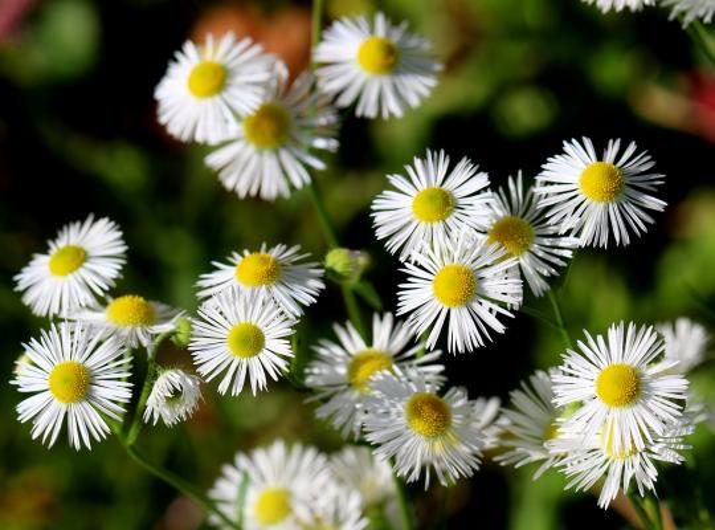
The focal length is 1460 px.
Q1. From the image, estimate how long the erigeron flower at pixel (277, 141) really is.
A1. 0.8 in

